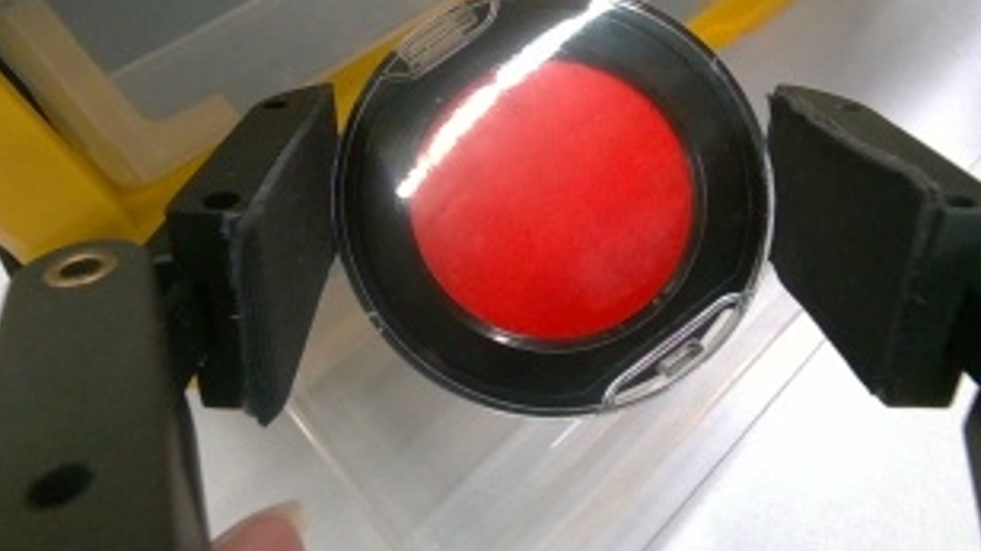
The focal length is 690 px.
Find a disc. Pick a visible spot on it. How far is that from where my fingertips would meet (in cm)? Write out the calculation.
Where the fingertips would meet: at (537, 164), depth ~ 10.8 cm
Disc: at (552, 202), depth ~ 8.9 cm
Ahead = object depth - fingertip depth = 8.9 - 10.8 = -1.9 cm
Right of the fingertips ~ 0.1 cm
Down from the fingertips ~ 0.6 cm
Distance = sqrt(ahead**2 + right**2 + down**2) = sqrt((-1.9)**2 + 0.1**2 + 0.6**2) = 2.0 cm
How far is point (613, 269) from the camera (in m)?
0.09
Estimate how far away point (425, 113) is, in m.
0.09
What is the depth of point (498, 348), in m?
0.09
